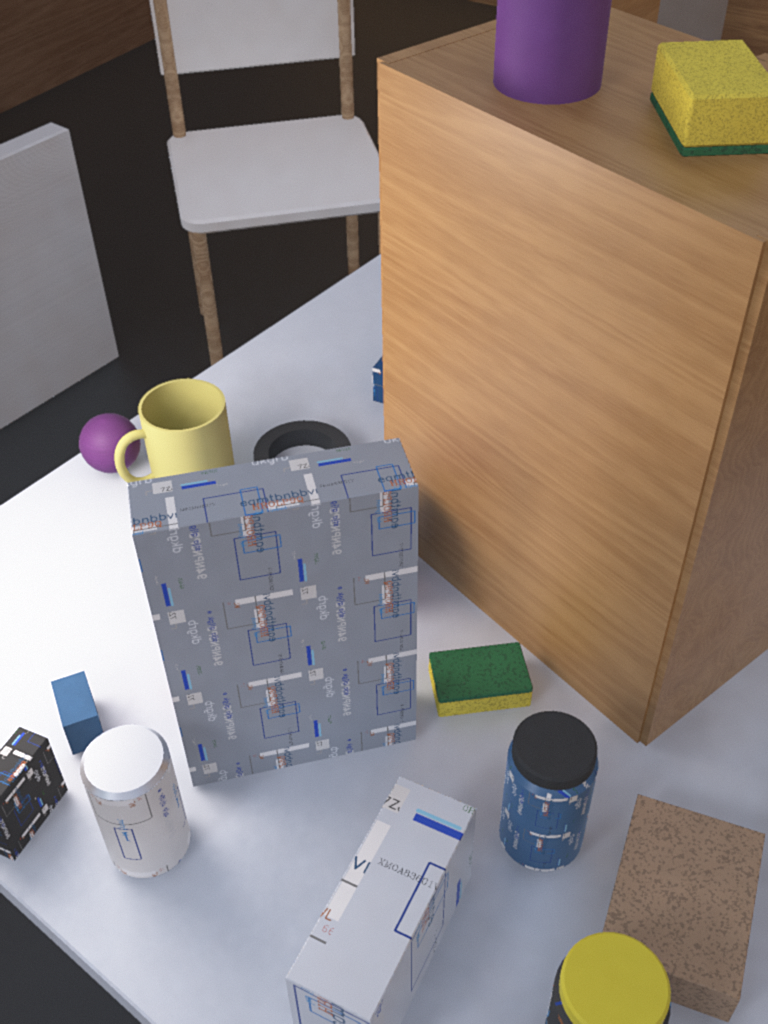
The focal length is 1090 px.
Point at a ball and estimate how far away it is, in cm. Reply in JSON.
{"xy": [106, 442], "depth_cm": 117.8}
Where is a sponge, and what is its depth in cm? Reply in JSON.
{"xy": [479, 679], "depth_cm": 97.3}
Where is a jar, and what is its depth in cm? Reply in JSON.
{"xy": [548, 790], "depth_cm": 78.9}
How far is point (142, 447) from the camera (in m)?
1.257
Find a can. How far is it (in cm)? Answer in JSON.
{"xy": [136, 800], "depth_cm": 79.0}
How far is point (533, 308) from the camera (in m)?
0.802
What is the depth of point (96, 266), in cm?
241.6
